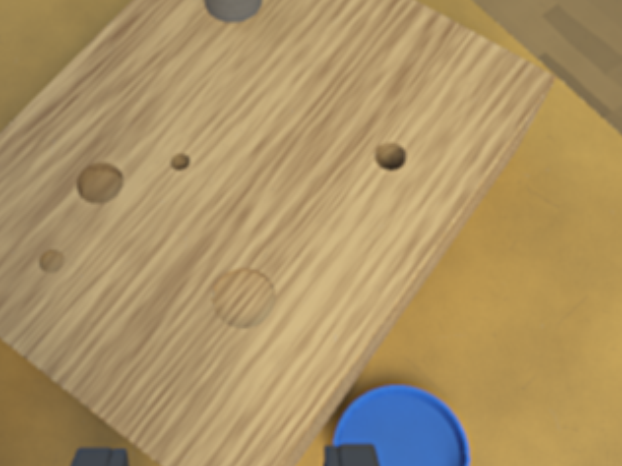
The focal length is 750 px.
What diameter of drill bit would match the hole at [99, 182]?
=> 1.8 cm.
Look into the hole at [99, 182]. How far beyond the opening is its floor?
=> 0.9 cm.
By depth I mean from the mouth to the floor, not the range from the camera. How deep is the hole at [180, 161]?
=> 0.9 cm.
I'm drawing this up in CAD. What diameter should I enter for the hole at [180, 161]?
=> 0.8 cm.
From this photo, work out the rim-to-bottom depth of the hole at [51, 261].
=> 0.4 cm.
